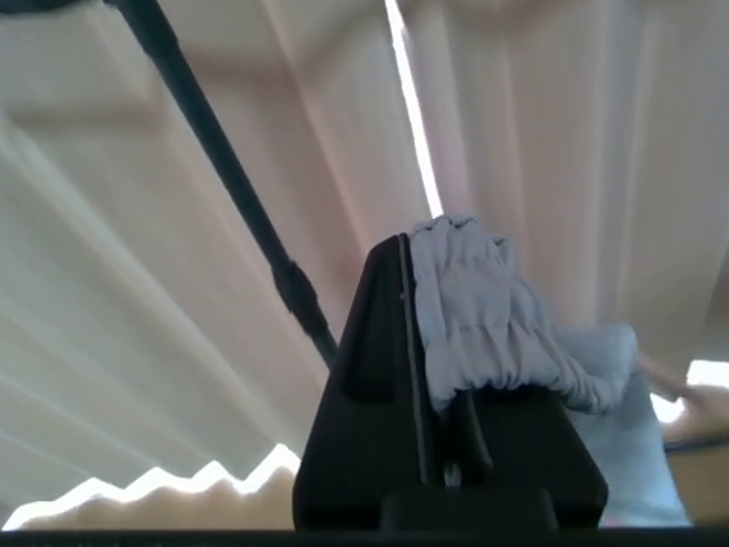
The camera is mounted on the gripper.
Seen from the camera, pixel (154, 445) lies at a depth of 115.0 cm.
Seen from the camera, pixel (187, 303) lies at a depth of 74.2 cm.
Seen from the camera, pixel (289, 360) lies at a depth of 94.0 cm.
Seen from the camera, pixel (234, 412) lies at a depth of 109.1 cm.
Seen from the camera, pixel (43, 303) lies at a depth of 77.0 cm.
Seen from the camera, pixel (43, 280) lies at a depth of 74.1 cm.
